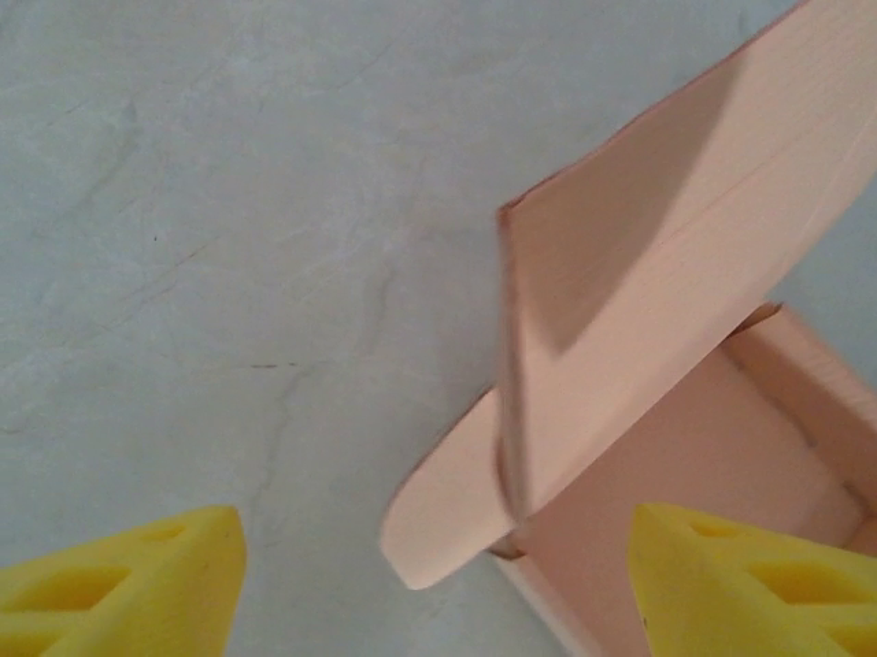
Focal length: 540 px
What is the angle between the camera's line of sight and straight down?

Approximately 20 deg

